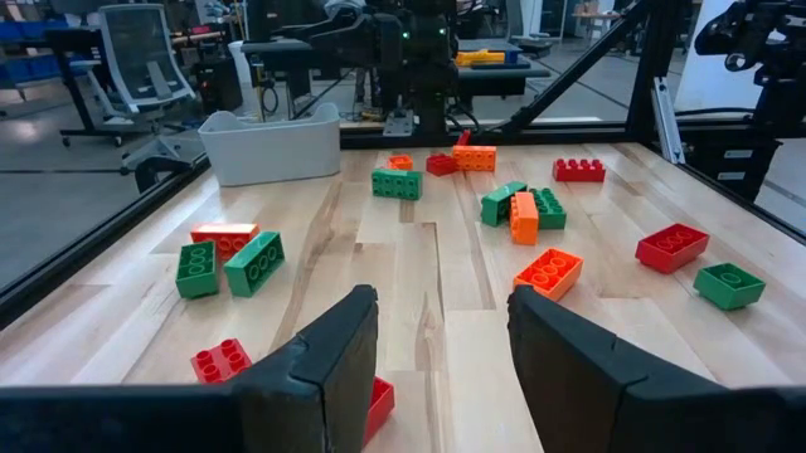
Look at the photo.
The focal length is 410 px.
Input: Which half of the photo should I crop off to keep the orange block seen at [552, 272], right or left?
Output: left
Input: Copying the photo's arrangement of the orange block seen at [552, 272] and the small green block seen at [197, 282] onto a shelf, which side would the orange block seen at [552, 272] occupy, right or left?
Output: right
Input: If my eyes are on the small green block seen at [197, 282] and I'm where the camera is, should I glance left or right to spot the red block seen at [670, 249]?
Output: right
